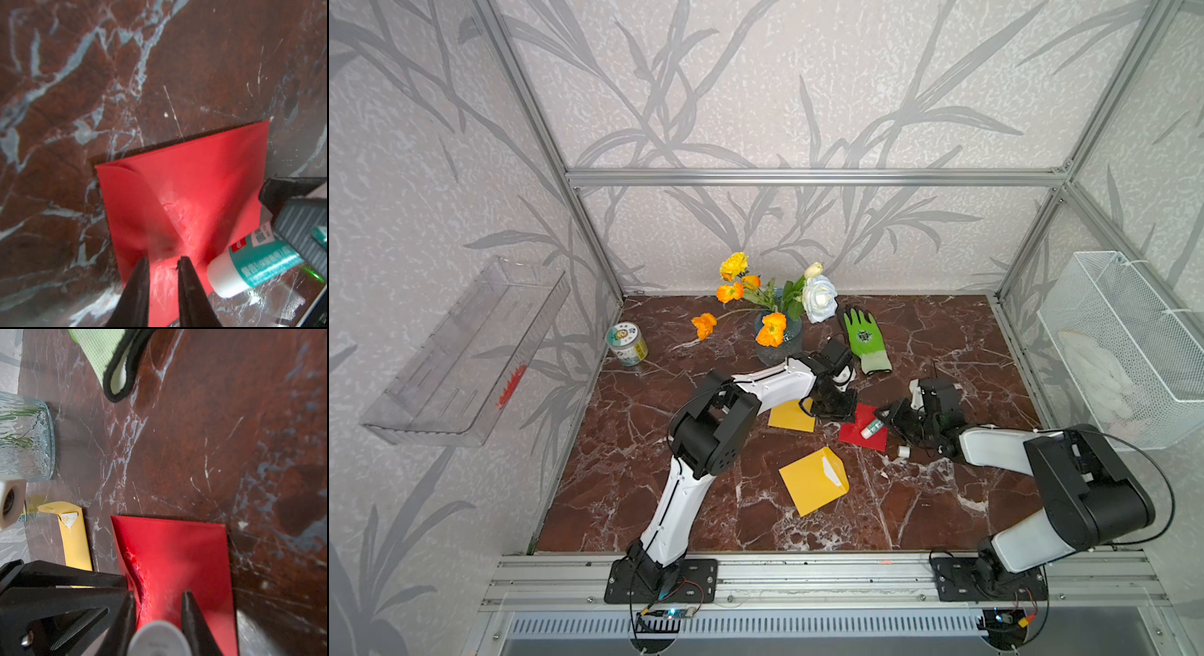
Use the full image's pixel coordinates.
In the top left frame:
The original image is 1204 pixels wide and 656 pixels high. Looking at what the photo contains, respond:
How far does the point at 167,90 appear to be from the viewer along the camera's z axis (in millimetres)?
83

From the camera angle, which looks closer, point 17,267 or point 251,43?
point 17,267

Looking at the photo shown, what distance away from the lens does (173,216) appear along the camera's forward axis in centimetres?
10.0

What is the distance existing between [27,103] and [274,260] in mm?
126

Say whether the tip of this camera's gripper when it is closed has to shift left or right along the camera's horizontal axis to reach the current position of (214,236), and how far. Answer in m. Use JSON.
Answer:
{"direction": "right", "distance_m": 0.033}

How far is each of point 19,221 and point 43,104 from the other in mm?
41

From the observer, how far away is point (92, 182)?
7.6cm

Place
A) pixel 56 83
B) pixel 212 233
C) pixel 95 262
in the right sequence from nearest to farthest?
pixel 56 83
pixel 95 262
pixel 212 233

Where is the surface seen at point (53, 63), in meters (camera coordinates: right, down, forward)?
(-0.036, -0.031, 0.061)

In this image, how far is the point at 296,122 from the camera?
0.461ft

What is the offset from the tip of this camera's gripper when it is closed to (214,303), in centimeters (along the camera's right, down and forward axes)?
(4.0, 5.3, 4.9)

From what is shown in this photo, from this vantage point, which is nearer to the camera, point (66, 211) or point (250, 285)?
point (66, 211)

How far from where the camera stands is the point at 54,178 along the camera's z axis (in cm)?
6.9

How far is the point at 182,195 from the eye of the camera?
10.0 centimetres

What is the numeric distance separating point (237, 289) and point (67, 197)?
10.4cm

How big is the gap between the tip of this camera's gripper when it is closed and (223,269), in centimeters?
3.9

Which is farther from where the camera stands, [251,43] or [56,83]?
[251,43]

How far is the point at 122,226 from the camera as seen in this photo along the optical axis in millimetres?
86

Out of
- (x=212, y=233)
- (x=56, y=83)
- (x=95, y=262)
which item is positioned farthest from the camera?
(x=212, y=233)

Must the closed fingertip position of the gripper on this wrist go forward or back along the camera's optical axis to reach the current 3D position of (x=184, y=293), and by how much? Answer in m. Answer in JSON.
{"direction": "back", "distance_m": 0.023}

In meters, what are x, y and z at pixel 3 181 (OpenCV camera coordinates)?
(-0.054, 0.006, 0.062)

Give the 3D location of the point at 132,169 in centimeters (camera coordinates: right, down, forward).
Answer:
(-1.4, 0.2, 8.2)

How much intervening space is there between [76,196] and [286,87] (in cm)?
14.2

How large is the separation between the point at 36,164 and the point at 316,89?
19.1 centimetres

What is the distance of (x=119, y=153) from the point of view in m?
0.079

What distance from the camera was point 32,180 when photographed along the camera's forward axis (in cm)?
6.6

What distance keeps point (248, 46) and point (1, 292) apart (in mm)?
154
